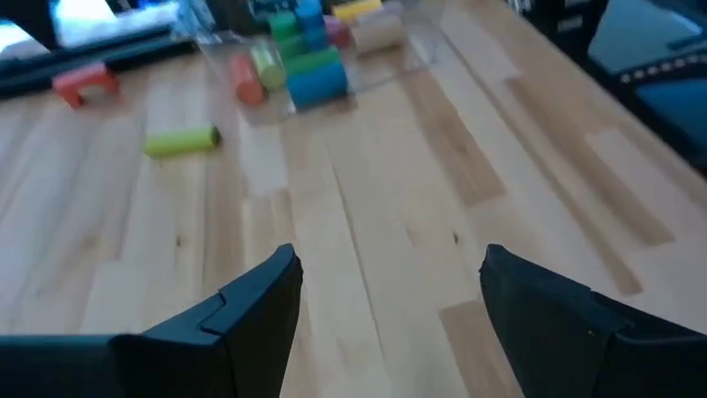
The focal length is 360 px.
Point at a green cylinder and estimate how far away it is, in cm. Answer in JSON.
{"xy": [181, 139], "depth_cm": 37.4}
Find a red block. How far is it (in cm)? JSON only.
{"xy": [85, 82], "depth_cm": 45.2}
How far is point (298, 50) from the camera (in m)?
0.399
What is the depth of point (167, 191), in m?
0.349
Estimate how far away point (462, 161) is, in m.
0.318
